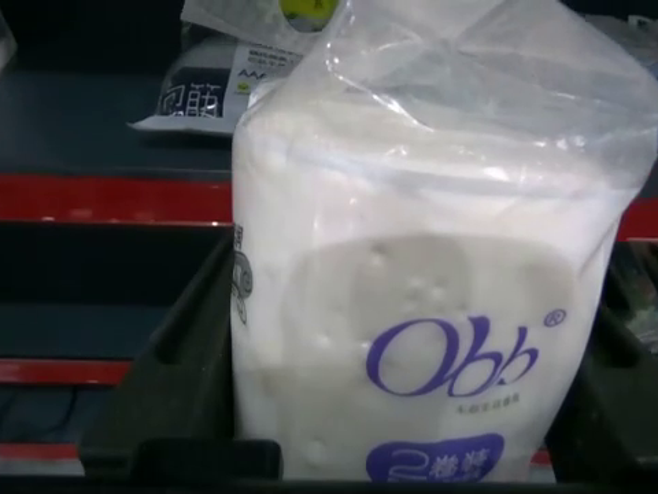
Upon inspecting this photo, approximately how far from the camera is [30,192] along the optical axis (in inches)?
14.71

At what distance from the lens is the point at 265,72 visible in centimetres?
38.3

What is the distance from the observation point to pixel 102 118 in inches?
16.00

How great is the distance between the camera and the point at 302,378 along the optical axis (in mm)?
77

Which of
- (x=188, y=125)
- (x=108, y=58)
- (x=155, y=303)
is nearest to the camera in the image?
(x=188, y=125)

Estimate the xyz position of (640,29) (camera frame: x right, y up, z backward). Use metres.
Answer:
(0.332, 0.231, -0.461)

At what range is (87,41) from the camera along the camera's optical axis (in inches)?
18.41

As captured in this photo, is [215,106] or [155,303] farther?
[155,303]

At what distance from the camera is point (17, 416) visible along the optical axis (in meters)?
1.019

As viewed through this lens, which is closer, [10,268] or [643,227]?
[643,227]

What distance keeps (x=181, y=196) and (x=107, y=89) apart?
154 millimetres

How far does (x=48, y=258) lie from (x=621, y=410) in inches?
34.17

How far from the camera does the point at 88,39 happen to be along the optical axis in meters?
0.470

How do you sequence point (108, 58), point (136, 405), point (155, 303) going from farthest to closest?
1. point (155, 303)
2. point (108, 58)
3. point (136, 405)

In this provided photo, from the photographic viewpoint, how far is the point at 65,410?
3.358 feet

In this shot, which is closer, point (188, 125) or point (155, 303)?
point (188, 125)

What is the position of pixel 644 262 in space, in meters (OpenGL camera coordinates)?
(0.571, -0.029, -0.785)

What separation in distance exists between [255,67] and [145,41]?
0.167m

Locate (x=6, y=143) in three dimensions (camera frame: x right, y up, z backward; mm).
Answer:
(-277, 89, -387)

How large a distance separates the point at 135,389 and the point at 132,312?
2.423 feet

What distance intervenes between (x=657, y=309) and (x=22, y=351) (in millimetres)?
1023

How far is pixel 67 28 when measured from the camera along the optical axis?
0.479 meters

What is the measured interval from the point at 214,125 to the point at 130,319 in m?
0.501
